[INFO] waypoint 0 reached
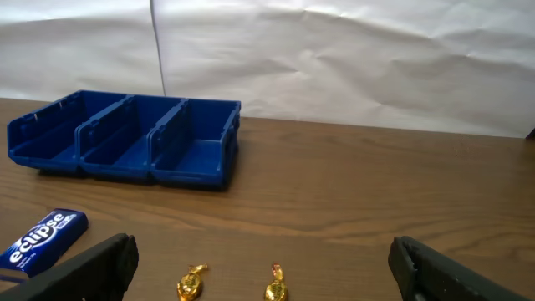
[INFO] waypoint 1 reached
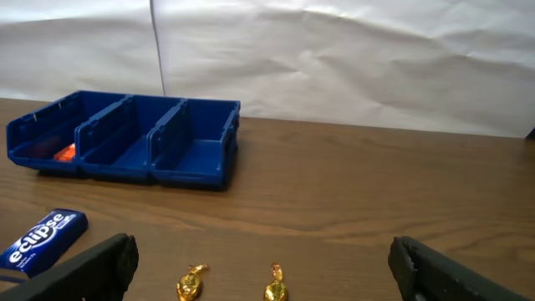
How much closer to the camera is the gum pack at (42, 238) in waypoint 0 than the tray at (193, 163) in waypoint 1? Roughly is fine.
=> 17 centimetres
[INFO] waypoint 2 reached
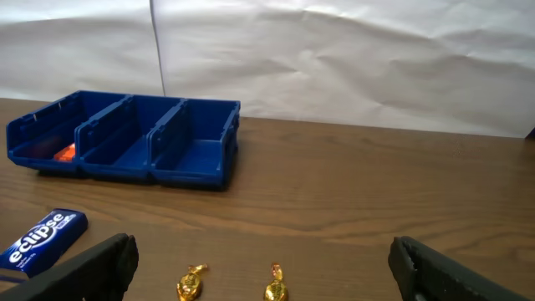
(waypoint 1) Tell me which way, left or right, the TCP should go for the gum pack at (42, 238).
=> left
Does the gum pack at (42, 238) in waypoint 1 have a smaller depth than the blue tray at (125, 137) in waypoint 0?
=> yep
